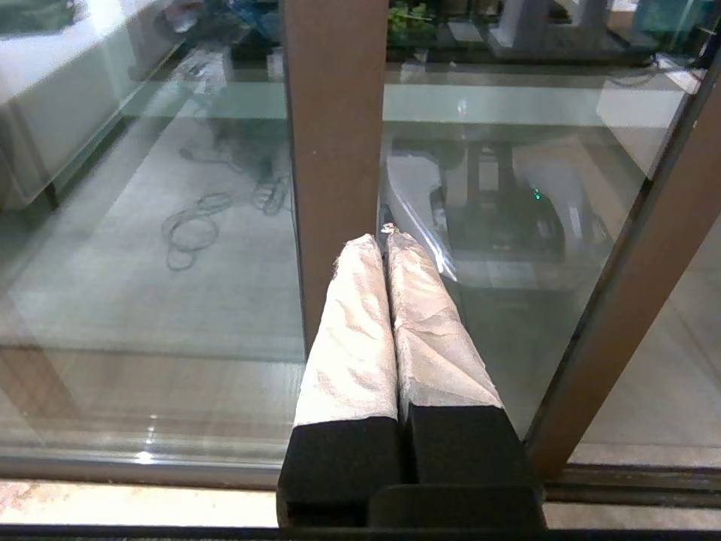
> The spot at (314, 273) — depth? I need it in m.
The camera is 0.574 m from the spot at (314, 273).
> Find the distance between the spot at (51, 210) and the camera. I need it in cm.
Depth: 54.5 cm.
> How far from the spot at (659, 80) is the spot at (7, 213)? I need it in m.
They're about 0.708 m apart.
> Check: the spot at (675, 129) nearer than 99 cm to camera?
yes
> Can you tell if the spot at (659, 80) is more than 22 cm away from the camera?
yes
